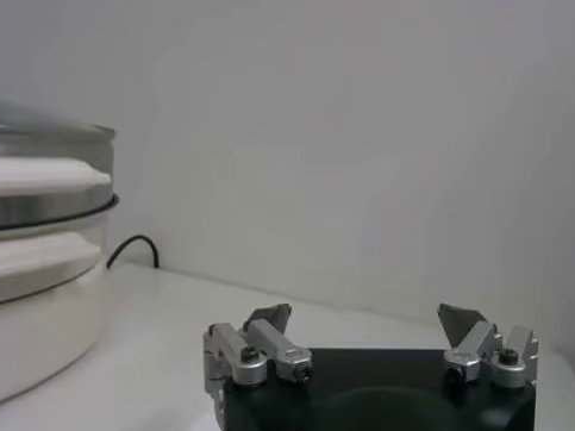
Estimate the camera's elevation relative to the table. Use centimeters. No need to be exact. 25 cm
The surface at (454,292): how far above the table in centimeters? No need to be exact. 6 cm
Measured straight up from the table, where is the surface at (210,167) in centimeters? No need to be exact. 17 cm
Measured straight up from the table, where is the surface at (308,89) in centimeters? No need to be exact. 30 cm
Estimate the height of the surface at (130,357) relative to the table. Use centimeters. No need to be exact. 0 cm
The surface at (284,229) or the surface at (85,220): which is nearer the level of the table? the surface at (284,229)
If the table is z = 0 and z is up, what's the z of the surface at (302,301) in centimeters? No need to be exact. 0 cm
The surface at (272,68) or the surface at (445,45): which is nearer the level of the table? the surface at (272,68)
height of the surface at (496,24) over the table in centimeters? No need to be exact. 40 cm
